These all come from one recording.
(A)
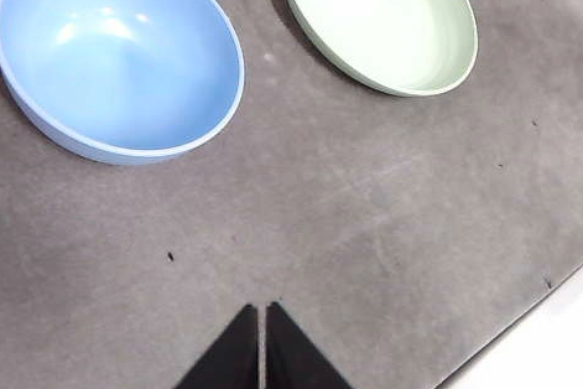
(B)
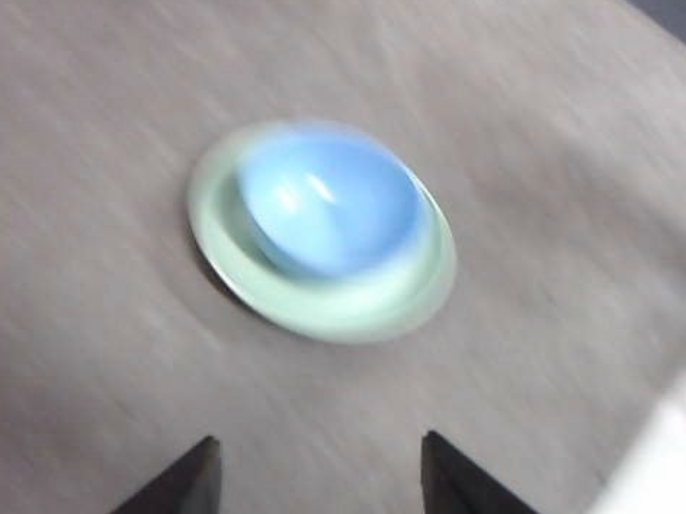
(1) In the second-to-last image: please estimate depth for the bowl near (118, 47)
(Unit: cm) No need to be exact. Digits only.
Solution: 36
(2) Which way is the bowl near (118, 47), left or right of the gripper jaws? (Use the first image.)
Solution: left
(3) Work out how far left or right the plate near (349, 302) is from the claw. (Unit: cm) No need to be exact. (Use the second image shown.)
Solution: 2 to the right
